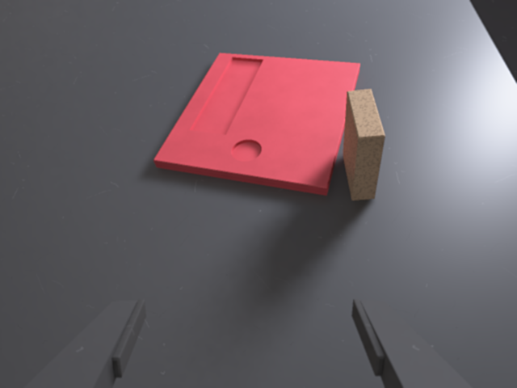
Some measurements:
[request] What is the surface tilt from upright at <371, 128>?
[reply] 90°
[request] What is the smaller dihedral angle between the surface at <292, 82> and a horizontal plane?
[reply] 0°
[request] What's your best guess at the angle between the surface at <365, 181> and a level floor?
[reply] 90°
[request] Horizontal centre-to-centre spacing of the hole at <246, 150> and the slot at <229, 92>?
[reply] 3 in
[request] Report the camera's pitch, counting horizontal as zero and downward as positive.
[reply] 51°
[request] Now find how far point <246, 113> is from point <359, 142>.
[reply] 5 in
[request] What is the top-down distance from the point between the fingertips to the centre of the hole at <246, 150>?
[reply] 7 in
